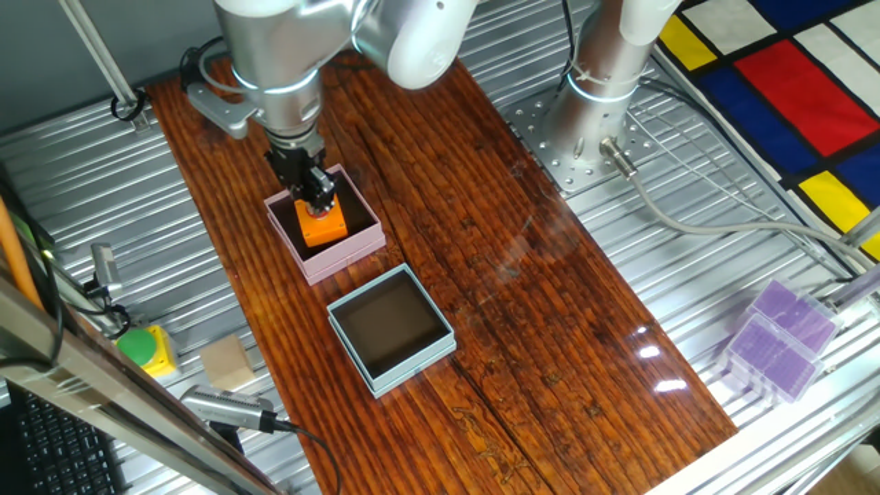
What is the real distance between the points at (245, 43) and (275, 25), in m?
0.042
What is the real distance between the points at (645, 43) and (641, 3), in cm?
10.7
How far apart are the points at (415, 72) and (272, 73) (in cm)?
15.8
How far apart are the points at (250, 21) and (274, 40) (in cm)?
3.3
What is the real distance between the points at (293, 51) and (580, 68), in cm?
54.7
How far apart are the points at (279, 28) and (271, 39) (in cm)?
1.6
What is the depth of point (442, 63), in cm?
70.3
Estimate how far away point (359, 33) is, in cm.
68.7
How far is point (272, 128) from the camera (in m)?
0.782
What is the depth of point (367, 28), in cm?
67.6
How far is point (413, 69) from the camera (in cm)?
67.5
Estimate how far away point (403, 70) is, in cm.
67.4
